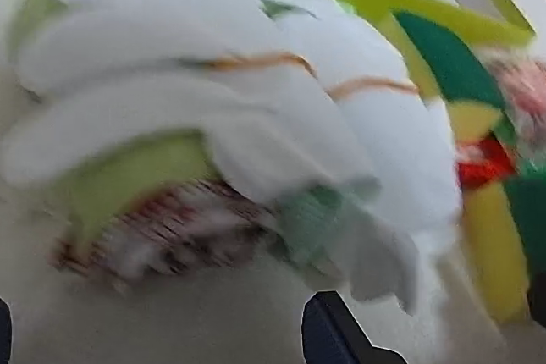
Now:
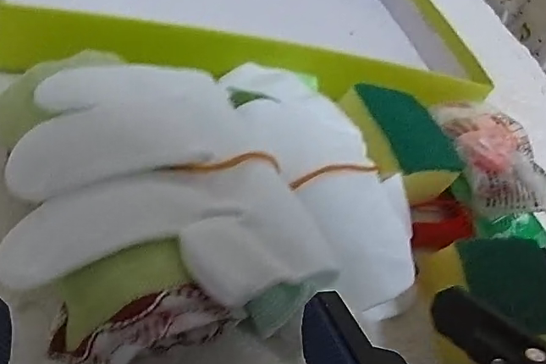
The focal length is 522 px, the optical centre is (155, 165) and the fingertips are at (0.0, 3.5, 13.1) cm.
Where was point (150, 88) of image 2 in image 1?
out of view
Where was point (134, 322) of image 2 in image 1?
[151, 216]
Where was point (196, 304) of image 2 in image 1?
[221, 200]
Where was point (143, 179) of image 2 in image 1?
[166, 73]
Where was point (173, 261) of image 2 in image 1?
[196, 155]
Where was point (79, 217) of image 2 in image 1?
[94, 109]
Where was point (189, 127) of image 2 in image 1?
[217, 22]
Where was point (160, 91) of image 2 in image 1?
out of view
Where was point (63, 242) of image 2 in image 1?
[75, 136]
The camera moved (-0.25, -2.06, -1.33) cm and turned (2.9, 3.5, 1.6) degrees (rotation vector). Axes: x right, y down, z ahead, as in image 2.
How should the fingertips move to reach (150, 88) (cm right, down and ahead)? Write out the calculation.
In image 1: out of view, so can't triangulate
Depth ≈ 16.4 cm
Right of the camera = (x - centre x) × depth / focal length = (150 - 155) × 16.4 / 522 = -0.2 cm
Down from the camera = (y - centre y) × depth / focal length = (88 - 165) × 16.4 / 522 = -2.4 cm
Offset = (right, down, depth) - fingertips = (-0.2, -2.4, 16.4) - (0.0, 3.5, 13.1) = (-0.2, -5.9, 3.3) cm
Is that point where the fingertips would close? no
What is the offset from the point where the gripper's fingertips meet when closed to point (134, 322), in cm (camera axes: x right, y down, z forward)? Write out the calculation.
In image 1: (151, 216)
Lens distortion: small
With the camera's turn undone = (151, 216) rotated by (-2.9, -3.5, -1.6) degrees = (121, 244)
Disparity in y = 244 - 322 = -78 px
Pixels from centre = 244 - 165 = 79 px
Depth = (focal length × move down - pixels from centre × move ahead) / disparity = (522 × (-2.06) - 79 × (-1.33)) / (-78) = (-1075.32 - (-105.07)) / (-78) = -970.25 / (-78) = 12.4 cm
Right of the camera = (x - centre x) × depth / focal length = (134 - 155) × 12.4 / 522 = -0.5 cm
Down from the camera = (y - centre y) × depth / focal length = (322 - 165) × 12.4 / 522 = 3.7 cm
Offset = (right, down, depth) - fingertips = (-0.5, 3.7, 12.4) - (0.0, 3.5, 13.1) = (-0.5, 0.2, -0.7) cm
Is that point where the fingertips would close? yes
